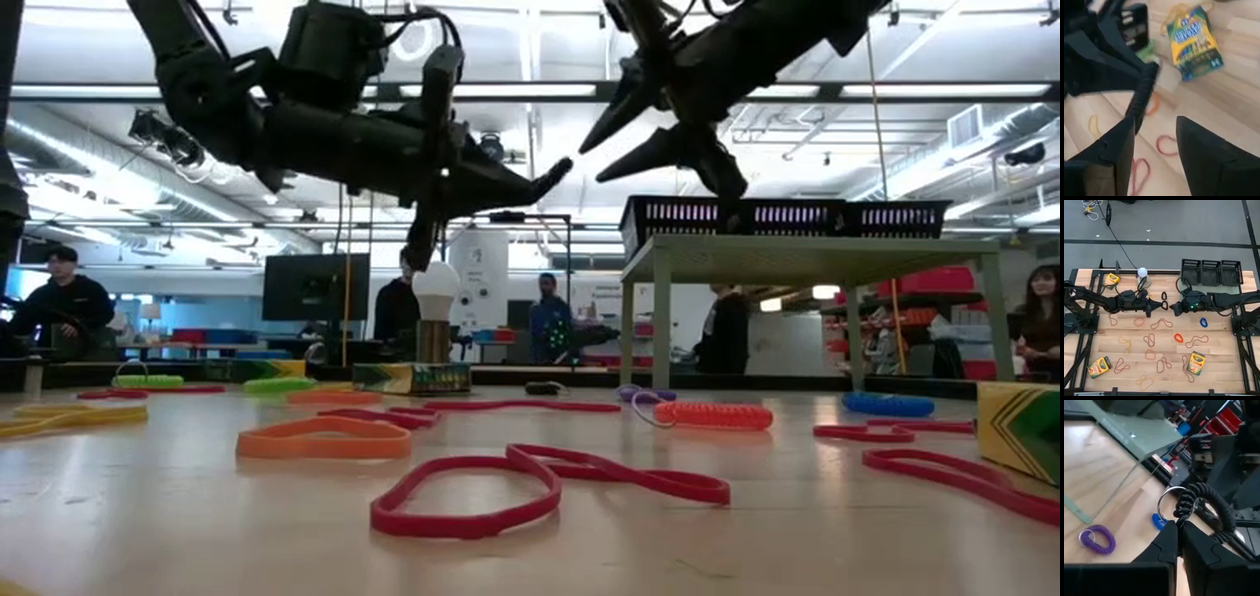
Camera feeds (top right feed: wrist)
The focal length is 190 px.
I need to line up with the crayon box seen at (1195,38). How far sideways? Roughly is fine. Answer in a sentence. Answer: The TCP must translate sideways to align with the crayon box seen at (1195,38), by 8 centimetres to the right.
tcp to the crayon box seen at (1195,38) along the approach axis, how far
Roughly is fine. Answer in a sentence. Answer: The remaining forward travel before the fingers are even with the crayon box seen at (1195,38) is 23 centimetres.
